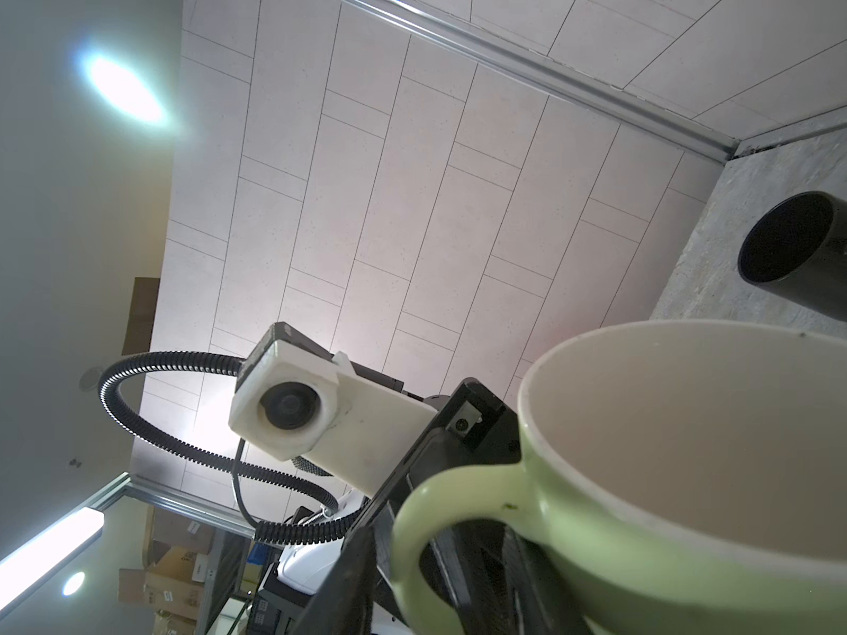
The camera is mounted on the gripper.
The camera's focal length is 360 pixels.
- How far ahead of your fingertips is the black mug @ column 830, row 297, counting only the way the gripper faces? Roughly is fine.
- 0.23 m
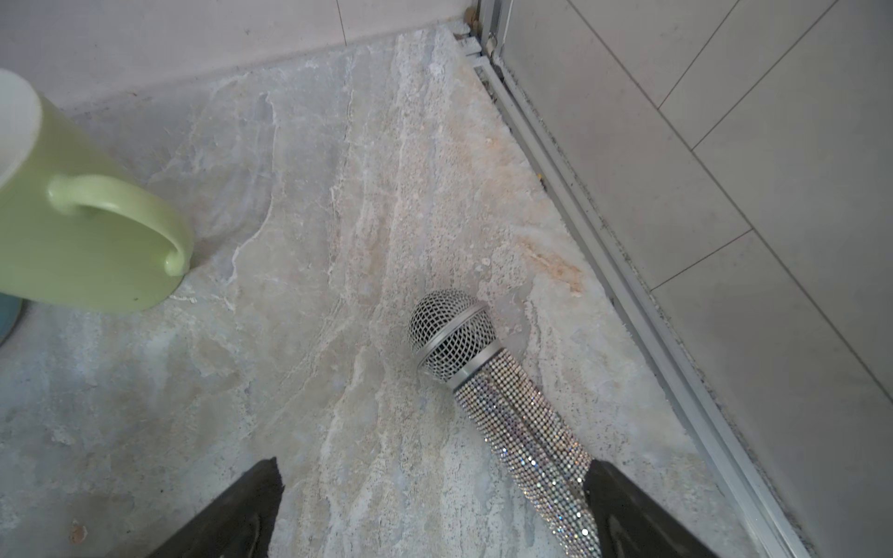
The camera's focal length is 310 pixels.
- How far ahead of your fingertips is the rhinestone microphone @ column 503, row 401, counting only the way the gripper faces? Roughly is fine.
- 0.05 m
